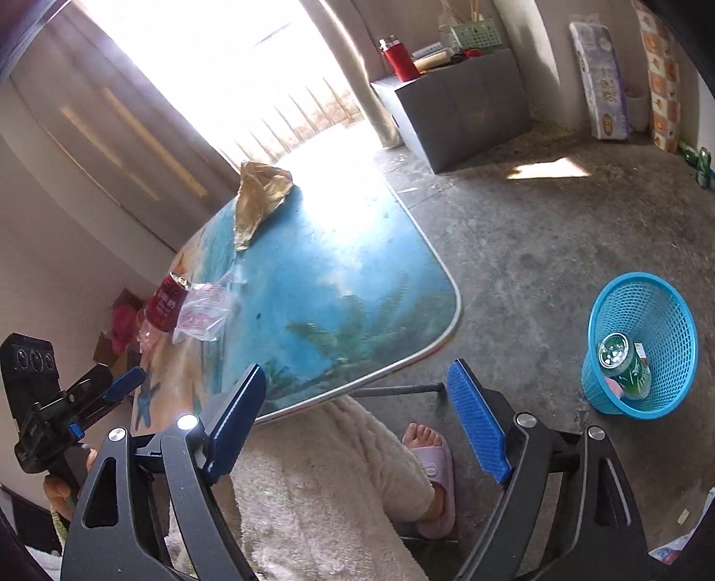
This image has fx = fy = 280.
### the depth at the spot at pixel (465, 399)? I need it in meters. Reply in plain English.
The spot at pixel (465, 399) sits 0.093 m from the camera.

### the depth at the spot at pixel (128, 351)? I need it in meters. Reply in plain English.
The spot at pixel (128, 351) sits 1.001 m from the camera.

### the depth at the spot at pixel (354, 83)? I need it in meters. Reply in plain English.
The spot at pixel (354, 83) sits 0.994 m from the camera.

